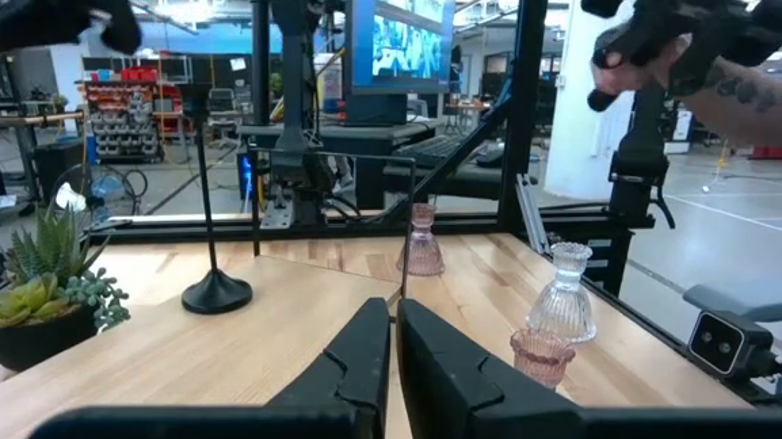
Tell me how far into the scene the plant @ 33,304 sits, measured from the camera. roughly 39.2 cm
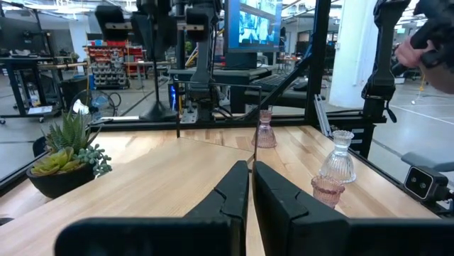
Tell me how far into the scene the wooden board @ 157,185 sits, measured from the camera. roughly 36.9 cm
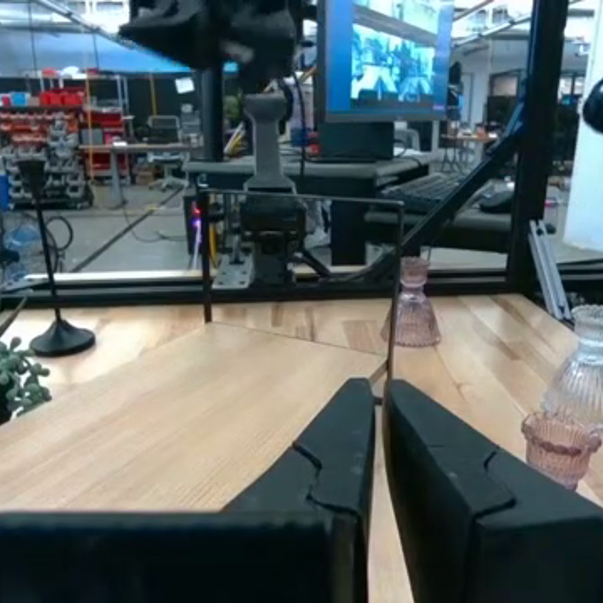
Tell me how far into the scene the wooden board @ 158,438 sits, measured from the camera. roughly 37.3 cm
